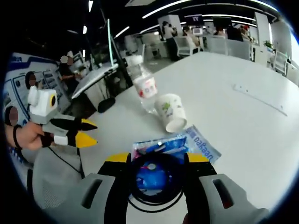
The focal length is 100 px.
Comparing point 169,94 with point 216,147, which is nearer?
point 216,147

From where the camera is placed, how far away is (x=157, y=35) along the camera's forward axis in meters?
3.37

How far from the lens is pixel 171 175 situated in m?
0.15

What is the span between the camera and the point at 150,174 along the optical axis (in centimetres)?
15.8

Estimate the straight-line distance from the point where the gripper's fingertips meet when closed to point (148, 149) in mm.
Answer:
80

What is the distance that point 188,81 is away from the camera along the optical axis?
40.6 centimetres

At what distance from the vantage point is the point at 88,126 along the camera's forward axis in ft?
0.69

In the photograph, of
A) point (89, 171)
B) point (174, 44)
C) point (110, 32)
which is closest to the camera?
point (89, 171)

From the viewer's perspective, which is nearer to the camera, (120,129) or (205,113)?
(205,113)

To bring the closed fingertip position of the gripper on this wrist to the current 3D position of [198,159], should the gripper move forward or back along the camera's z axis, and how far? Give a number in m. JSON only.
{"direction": "back", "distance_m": 0.045}

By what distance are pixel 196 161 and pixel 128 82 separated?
2.045 ft

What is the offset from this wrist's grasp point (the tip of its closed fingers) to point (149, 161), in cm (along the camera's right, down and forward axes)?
(-2.0, 4.5, 4.3)

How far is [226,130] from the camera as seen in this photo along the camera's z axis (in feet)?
0.62

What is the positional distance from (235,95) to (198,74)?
224mm

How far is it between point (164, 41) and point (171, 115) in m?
3.96

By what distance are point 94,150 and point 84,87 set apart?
0.874 feet

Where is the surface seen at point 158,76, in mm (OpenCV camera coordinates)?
(25, -184, 531)

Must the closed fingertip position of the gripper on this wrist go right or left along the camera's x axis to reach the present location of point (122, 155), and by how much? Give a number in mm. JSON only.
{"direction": "left", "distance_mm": 47}

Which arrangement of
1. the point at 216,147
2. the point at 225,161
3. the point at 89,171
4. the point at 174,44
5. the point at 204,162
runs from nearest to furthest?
the point at 204,162, the point at 225,161, the point at 216,147, the point at 89,171, the point at 174,44

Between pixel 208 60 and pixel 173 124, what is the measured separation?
62.6 centimetres

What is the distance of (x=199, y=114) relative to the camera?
10.07 inches

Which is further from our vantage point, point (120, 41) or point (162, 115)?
point (120, 41)

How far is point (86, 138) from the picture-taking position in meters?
0.16

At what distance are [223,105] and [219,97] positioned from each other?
0.134 ft

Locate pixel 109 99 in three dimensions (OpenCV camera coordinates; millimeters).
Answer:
(-218, -49, 445)

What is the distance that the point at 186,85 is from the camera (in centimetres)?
38.2

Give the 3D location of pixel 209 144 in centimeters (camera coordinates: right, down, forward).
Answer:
(10.6, 6.8, 16.0)
